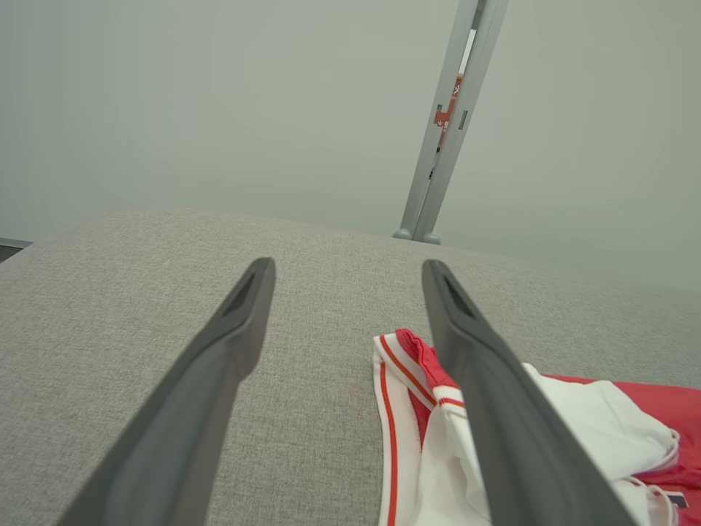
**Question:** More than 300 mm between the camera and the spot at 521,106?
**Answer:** Yes

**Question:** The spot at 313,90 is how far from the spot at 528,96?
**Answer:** My estimate is 394 mm.

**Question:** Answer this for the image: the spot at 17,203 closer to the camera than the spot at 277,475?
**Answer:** No

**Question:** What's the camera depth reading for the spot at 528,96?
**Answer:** 648 mm from the camera.

